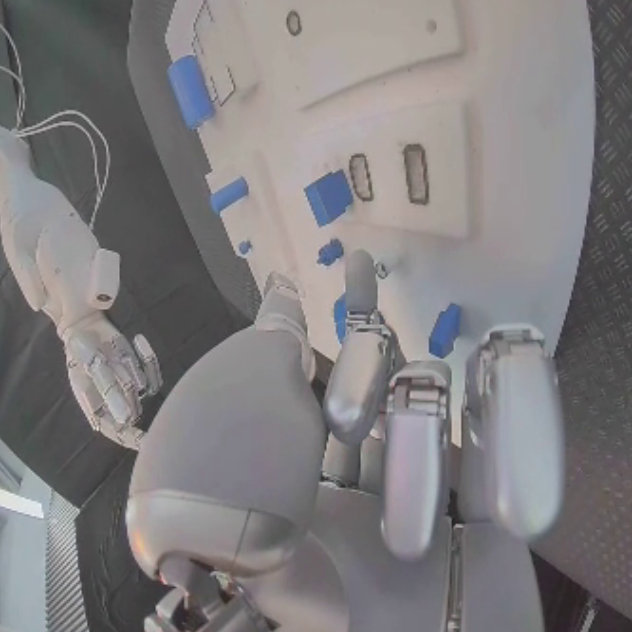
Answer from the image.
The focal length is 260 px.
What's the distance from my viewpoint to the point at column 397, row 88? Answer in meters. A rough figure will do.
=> 0.10 meters
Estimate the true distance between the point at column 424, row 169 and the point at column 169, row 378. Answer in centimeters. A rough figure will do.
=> 126 centimeters
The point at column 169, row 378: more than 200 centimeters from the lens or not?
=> Nope
